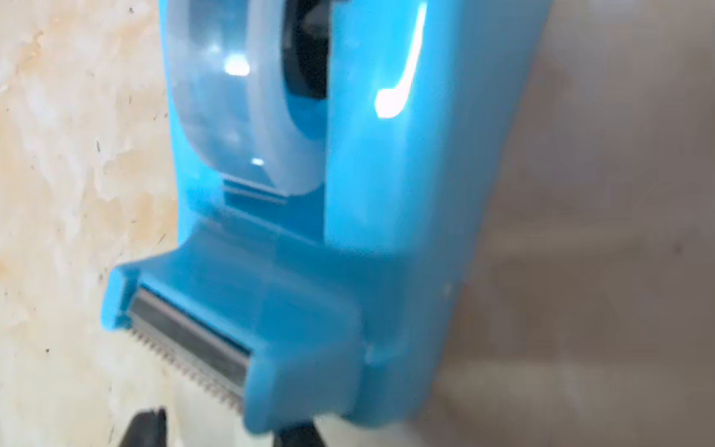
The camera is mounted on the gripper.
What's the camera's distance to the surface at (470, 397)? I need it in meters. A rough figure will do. 0.11 m.
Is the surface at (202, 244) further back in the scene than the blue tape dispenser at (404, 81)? Yes.
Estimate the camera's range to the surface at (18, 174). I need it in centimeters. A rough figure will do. 17 cm.
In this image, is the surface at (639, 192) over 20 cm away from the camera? No.
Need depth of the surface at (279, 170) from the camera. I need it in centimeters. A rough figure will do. 8 cm.
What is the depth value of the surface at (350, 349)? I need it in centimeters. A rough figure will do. 9 cm.
